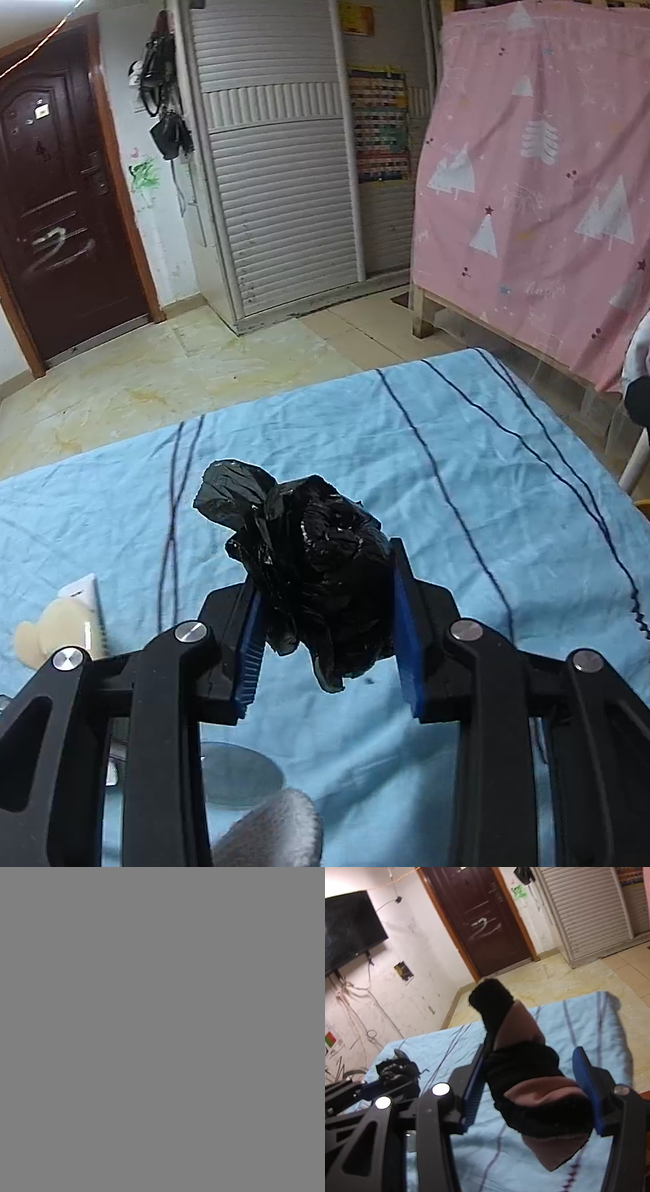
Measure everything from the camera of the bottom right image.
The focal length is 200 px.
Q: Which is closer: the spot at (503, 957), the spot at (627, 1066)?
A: spot at (627, 1066)
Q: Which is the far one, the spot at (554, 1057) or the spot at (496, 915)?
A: spot at (496, 915)
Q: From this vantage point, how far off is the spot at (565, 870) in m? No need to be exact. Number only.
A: 1.3
